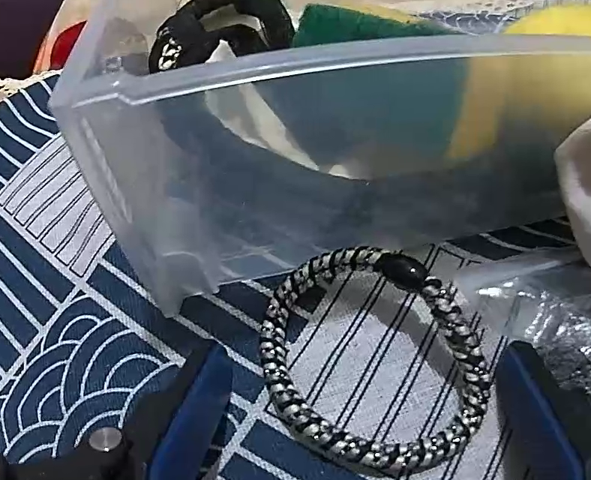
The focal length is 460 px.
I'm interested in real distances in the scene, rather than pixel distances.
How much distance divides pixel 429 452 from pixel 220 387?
2.12 inches

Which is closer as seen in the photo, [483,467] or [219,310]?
[483,467]

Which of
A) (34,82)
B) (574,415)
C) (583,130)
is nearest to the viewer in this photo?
(574,415)

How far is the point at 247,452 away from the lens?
11.0 centimetres

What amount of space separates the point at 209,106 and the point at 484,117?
2.40 inches

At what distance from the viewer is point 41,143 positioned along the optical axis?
18.9 centimetres

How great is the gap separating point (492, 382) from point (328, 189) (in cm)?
6.7

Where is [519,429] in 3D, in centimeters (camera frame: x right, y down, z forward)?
(5.0, 4.4, 9.1)

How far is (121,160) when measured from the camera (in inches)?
3.36

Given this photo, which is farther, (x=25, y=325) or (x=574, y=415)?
(x=25, y=325)

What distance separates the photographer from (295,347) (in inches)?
4.95

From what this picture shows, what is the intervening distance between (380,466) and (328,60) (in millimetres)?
92

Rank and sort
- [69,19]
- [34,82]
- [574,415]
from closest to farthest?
[574,415], [34,82], [69,19]

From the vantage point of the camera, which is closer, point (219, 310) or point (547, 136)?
point (547, 136)

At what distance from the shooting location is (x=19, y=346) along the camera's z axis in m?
0.130

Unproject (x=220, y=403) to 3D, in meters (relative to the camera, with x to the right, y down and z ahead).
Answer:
(-0.019, 0.040, 0.107)

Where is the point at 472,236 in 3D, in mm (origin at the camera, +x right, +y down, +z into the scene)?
(57, -1, 141)

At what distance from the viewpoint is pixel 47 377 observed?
12.3 cm

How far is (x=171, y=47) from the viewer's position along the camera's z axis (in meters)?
0.129

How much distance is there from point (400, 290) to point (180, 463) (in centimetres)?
8.0

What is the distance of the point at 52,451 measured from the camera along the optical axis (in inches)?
4.33

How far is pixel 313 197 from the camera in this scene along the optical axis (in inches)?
4.36

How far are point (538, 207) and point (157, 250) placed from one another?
11.5 cm
